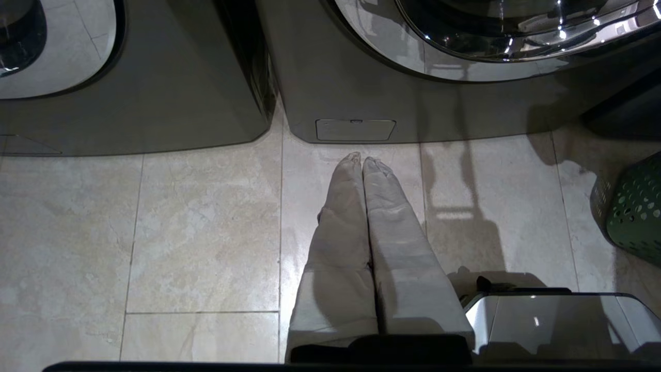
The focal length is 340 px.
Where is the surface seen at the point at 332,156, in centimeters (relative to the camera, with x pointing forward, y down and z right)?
(82.4, -7.6, 0.4)

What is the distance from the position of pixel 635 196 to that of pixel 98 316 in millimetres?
1190

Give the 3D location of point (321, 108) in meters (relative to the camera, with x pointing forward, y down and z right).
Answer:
(0.631, -0.148, -0.018)

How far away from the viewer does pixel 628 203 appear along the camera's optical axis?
2.382 feet

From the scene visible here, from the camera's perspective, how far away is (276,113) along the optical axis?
84.3 centimetres

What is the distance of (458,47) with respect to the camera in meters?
0.450

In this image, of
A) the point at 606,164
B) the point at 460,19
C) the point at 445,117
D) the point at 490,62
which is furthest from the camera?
the point at 606,164

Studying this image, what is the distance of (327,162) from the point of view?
82.1 centimetres

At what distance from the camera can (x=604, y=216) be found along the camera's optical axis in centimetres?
78.6

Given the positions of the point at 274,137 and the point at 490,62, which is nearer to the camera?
the point at 490,62

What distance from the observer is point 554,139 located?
0.830 m

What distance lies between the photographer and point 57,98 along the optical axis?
1.766 ft

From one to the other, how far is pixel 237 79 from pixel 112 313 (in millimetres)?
590

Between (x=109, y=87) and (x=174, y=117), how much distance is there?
0.416ft

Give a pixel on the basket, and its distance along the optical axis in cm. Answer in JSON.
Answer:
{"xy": [632, 207], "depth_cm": 70.9}

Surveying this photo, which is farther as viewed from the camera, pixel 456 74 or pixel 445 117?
pixel 445 117

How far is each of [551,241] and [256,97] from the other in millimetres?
728

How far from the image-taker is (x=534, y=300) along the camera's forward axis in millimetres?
498
